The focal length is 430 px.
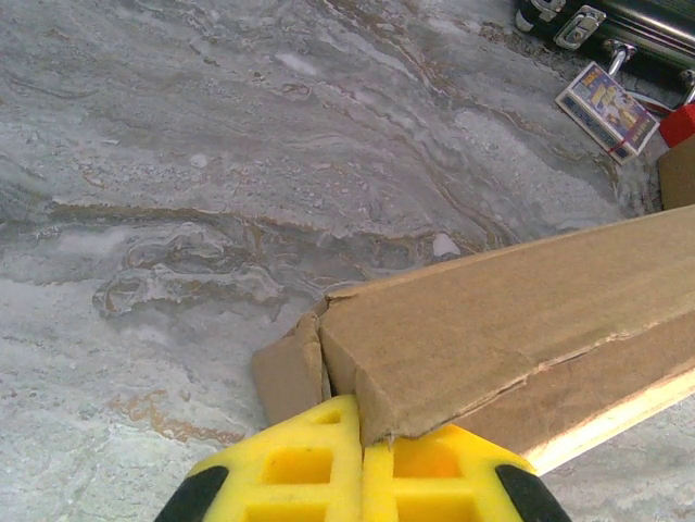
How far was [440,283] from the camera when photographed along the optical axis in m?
0.124

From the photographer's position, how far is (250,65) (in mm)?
315

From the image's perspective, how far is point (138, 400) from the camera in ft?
0.740

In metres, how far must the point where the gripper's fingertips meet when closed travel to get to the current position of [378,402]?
0.016

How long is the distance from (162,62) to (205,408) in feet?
0.767

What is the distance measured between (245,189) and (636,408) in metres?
0.240

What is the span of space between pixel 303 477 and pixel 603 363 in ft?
0.259

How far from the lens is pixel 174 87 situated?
29.1 cm

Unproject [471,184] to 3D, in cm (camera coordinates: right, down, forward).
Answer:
(9.4, -6.1, 33.7)

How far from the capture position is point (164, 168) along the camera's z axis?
271mm

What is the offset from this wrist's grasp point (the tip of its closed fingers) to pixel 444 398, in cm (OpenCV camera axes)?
(1.6, -0.9, -1.2)

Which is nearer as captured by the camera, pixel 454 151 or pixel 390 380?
pixel 390 380

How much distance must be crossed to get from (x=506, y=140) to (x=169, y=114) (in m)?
0.267

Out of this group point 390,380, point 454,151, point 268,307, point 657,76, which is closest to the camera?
point 390,380

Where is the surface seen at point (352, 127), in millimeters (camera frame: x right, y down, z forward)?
(0, -101, 323)

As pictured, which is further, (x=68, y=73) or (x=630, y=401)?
(x=68, y=73)

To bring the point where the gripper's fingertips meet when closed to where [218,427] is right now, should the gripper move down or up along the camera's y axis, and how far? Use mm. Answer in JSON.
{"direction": "down", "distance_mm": 56}

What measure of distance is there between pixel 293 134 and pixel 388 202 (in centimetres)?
8.4

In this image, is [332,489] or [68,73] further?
[68,73]

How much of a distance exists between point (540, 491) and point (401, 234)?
0.253 m

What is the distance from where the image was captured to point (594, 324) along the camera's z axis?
108mm

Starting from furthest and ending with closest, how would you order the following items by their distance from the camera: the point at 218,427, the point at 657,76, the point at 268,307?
the point at 657,76 > the point at 268,307 > the point at 218,427

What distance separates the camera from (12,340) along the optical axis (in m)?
0.218

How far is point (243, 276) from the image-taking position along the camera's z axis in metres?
0.263

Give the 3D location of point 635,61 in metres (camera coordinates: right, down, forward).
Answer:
(0.287, -0.203, 0.427)

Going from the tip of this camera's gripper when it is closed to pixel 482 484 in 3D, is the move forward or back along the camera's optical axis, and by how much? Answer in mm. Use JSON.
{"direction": "back", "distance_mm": 35}

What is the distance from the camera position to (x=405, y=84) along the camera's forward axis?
35.2 centimetres
